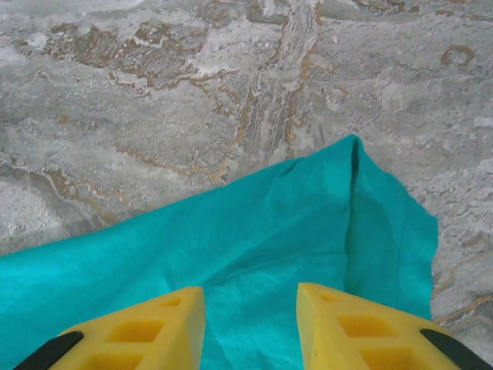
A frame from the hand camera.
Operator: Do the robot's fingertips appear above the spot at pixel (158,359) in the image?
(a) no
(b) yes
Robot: b
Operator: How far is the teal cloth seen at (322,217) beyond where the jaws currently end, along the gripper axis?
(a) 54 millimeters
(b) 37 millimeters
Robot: a
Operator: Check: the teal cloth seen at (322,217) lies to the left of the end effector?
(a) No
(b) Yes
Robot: a
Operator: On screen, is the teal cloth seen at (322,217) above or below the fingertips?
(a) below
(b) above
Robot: b
